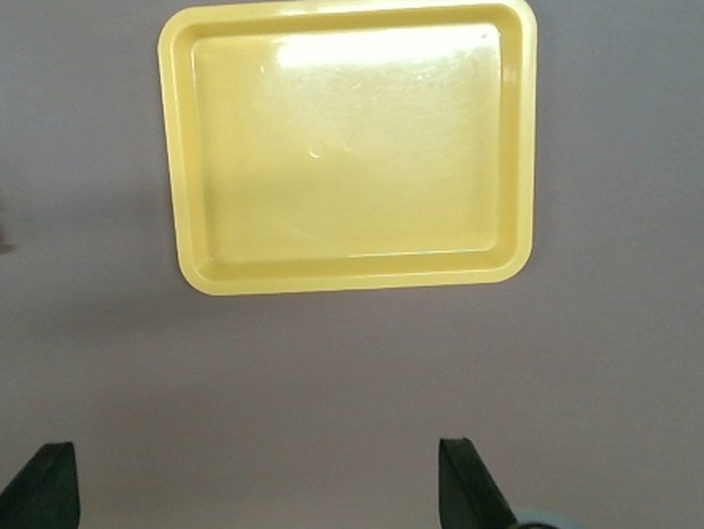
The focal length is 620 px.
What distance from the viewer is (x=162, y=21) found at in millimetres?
537

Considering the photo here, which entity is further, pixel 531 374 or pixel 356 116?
pixel 531 374

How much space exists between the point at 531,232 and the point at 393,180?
0.144m

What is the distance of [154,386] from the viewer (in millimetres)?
631

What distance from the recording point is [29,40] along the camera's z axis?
53.4 cm

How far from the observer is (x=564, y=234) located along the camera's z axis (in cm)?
61.2

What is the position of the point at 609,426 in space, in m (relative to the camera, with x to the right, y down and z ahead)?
(0.265, 0.167, 0.669)

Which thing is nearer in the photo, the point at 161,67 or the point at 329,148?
the point at 161,67

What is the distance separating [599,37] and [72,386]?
24.33 inches

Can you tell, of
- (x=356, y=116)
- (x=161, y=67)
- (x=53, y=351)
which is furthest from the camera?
(x=53, y=351)

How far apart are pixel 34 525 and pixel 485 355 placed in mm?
555

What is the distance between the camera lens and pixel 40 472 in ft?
0.425

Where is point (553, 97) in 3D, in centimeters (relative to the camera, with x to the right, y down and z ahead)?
(18.6, -15.5, 57.6)

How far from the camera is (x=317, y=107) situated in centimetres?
56.7

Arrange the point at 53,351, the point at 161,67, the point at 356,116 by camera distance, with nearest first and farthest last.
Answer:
1. the point at 161,67
2. the point at 356,116
3. the point at 53,351

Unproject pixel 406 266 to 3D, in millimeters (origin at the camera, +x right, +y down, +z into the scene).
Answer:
(51, 1, 599)

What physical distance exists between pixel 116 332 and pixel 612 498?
551 mm

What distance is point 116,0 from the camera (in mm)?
530

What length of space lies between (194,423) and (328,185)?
28.7cm

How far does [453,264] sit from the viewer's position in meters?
0.600

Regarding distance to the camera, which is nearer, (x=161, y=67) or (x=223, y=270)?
(x=161, y=67)

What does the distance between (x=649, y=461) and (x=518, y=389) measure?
164 millimetres

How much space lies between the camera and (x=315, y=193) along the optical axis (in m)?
0.589
